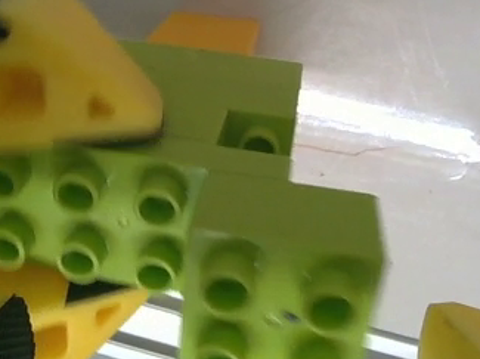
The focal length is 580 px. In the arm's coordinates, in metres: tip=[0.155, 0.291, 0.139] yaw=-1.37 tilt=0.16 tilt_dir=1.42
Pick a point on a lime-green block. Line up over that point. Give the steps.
Lime-green block: pixel (282, 254)
Going straight down, the gripper lands at: (226, 314)
Gap right in the image ≈ 0.008 m
Gap up in the image ≈ 0.012 m
Image right, in the arm's axes = (cos(yaw), sin(yaw)) = (cos(-1.37), sin(-1.37)) = (0.199, -0.980)
Image up, in the arm's axes = (-sin(yaw), cos(yaw)) = (0.980, 0.199)
Move = gap right × image right + gap up × image up = 0.008 × (0.199, -0.980) + 0.012 × (0.980, 0.199) = (0.013, -0.005) m
Goal = tip + move = (0.155, 0.291) + (0.013, -0.005) = (0.168, 0.286) m
Distance to move = √(0.013² + (-0.005)²) = 0.014 m
Lined up before moving (within 0.02 m)? 0.014 < 0.02, so yes
